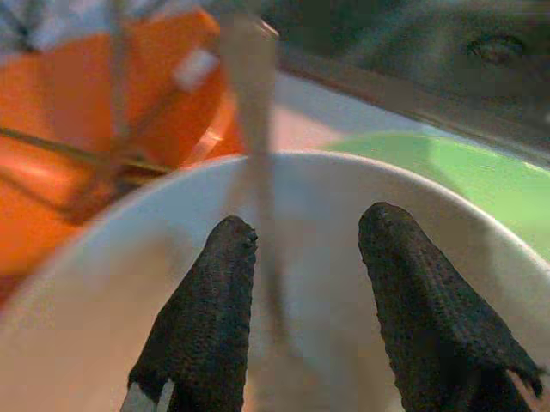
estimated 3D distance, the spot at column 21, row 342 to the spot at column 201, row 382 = 0.088 metres
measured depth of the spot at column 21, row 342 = 0.109 metres
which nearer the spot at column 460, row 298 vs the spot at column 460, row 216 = The spot at column 460, row 298
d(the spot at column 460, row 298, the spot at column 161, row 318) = 0.055 metres
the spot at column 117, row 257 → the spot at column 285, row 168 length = 0.072 metres
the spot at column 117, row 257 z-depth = 0.131 metres
